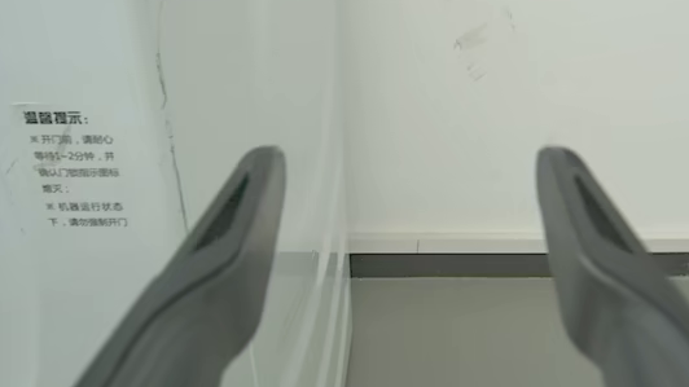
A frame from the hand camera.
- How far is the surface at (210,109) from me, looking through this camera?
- 0.277 m
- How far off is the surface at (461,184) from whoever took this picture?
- 0.922 m
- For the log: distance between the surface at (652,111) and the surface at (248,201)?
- 0.856 m
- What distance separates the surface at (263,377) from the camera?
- 0.381 m
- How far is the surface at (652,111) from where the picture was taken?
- 0.830 m
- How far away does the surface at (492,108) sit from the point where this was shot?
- 0.861 m
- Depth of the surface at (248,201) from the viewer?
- 0.100 m
